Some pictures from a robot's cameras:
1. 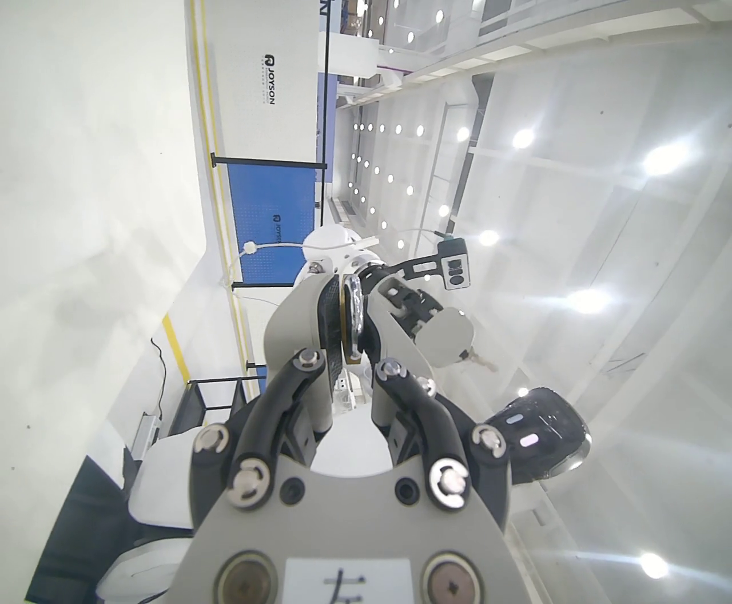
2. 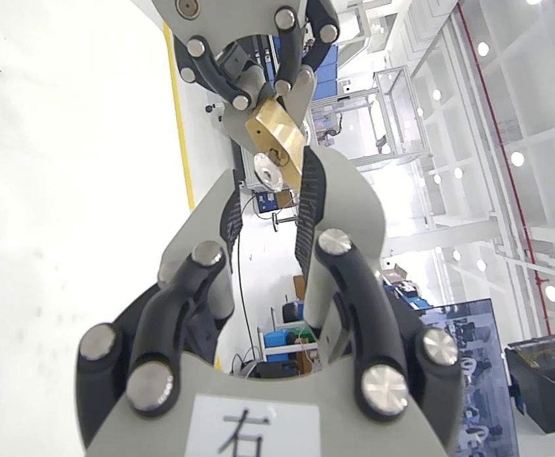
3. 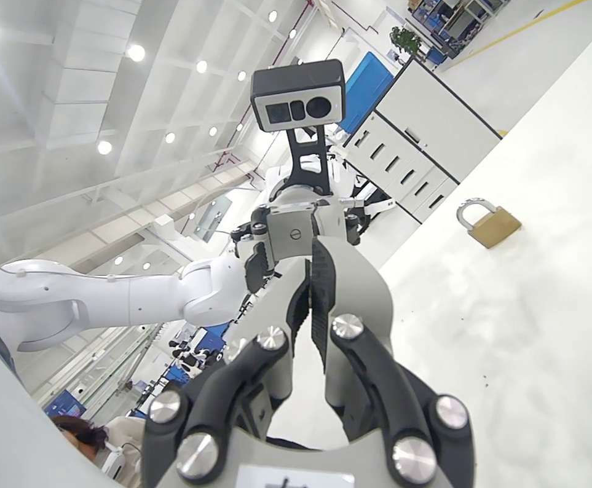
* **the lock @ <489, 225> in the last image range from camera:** 0.32 metres
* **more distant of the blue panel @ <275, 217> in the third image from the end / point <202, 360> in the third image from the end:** the blue panel @ <275, 217> in the third image from the end
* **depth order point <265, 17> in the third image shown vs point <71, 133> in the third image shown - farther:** point <265, 17> in the third image shown
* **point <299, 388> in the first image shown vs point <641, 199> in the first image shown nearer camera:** point <299, 388> in the first image shown
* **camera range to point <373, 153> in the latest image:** 2.05 metres
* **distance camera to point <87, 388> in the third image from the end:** 0.29 metres
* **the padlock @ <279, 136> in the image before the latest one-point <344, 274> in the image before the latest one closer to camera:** point <344, 274> in the image before the latest one
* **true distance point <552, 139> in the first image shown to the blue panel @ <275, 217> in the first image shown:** 3.75 metres
